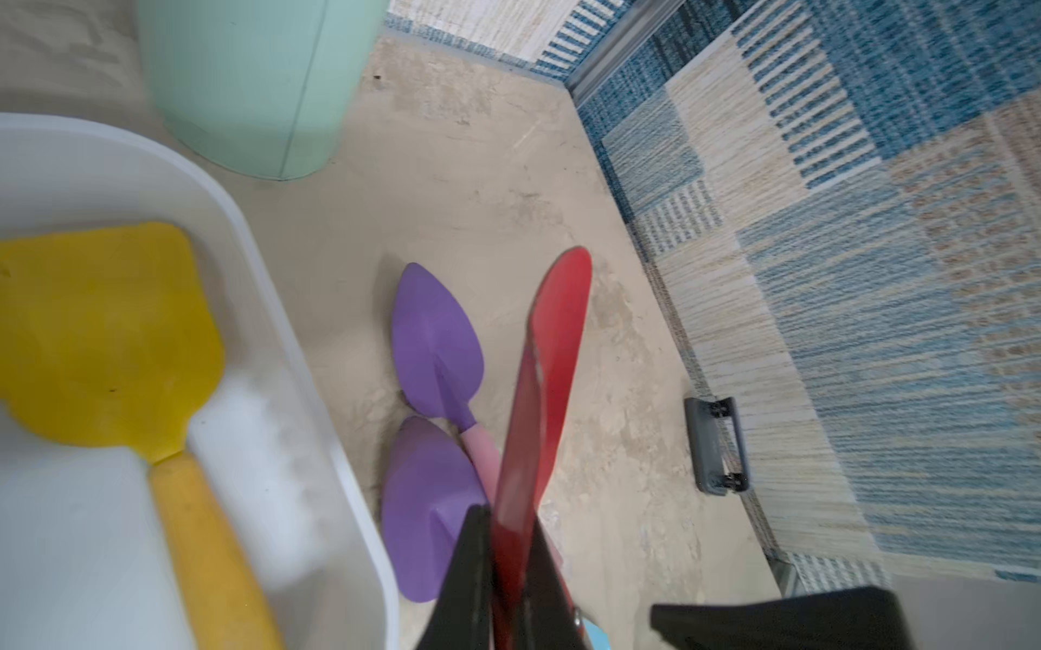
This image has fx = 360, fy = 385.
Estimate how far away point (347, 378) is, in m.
0.228
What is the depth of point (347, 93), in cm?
21.2
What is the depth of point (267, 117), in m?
0.191
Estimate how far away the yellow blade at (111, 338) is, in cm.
14.6
